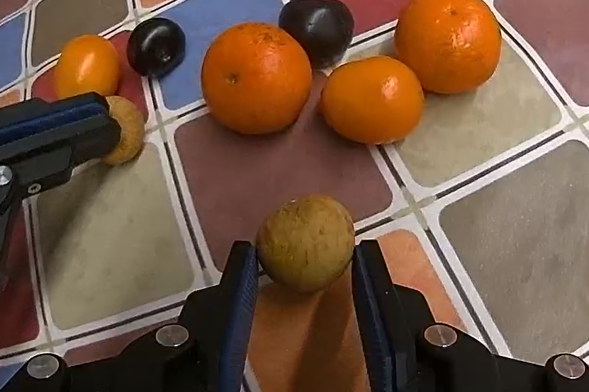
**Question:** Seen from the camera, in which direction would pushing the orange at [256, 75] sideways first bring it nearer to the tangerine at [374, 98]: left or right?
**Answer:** right

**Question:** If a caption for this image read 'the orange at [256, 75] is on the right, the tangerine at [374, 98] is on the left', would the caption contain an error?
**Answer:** yes

